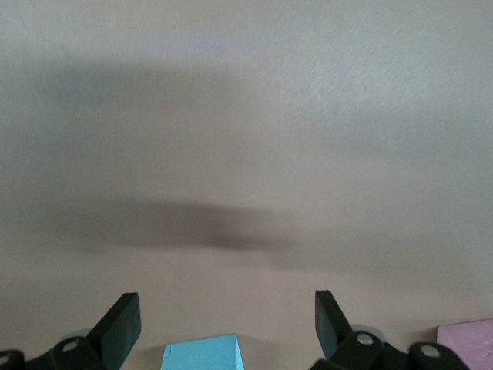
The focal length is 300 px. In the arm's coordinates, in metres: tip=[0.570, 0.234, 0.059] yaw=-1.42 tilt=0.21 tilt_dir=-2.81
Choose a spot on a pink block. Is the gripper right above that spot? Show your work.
Pink block: pixel (470, 339)
Spot straight below the gripper: (229, 238)
Error right in the picture ≈ 0.204 m
Error up in the picture ≈ -0.098 m
Picture right, in the arm's axes = (cos(yaw), sin(yaw)) = (cos(-1.42), sin(-1.42)) = (0.150, -0.989)
Picture up, in the arm's axes = (-sin(yaw), cos(yaw)) = (0.989, 0.150)
Move = error right × picture right + error up × picture up = 0.204 × (0.150, -0.989) + (-0.098) × (0.989, 0.150) = (-0.066, -0.216) m
Target = tip + move = (0.570, 0.234) + (-0.066, -0.216) = (0.504, 0.018) m
Length of the move = √((-0.066)² + (-0.216)²) = 0.226 m
Lined up (within 0.02 m)? 0.226 ≥ 0.02, so no
